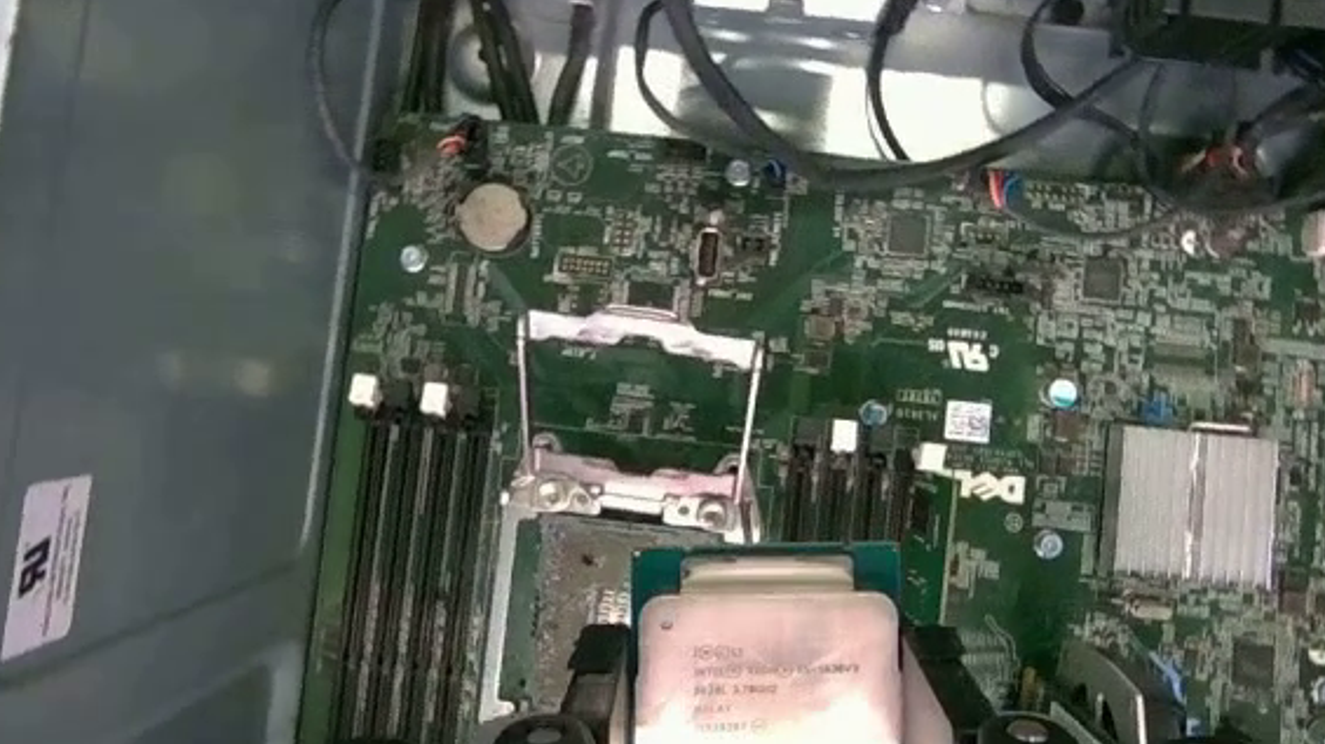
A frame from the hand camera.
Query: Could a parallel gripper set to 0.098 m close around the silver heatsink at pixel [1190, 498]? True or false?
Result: true
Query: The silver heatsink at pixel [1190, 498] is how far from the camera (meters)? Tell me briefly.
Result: It's roughly 0.257 m from the lens.
